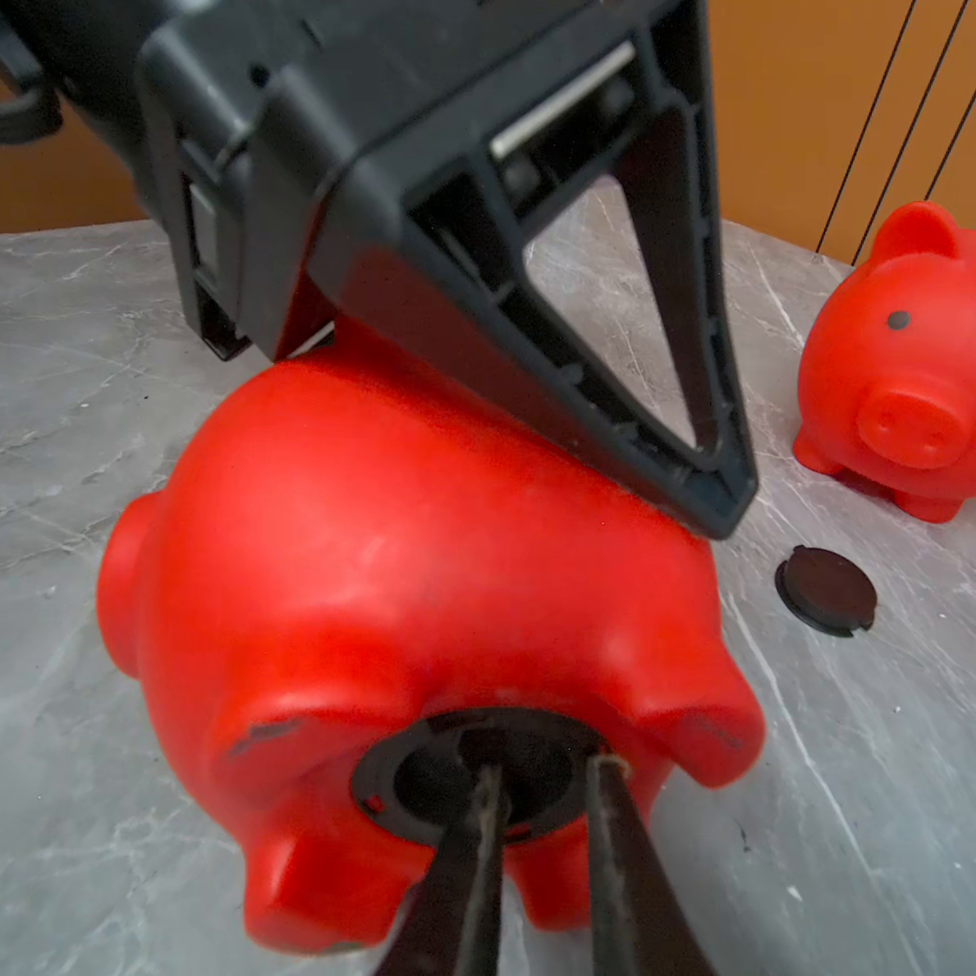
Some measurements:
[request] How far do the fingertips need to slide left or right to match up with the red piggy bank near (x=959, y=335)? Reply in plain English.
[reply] 14.5 cm to the right, more or less.
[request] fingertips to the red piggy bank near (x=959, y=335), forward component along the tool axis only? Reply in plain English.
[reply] Around 13.4 cm to go.
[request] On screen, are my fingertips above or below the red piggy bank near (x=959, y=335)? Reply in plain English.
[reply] The fingertips appear below the red piggy bank near (x=959, y=335) in the image.
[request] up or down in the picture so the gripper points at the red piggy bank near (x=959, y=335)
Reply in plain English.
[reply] Up from the camera's view.
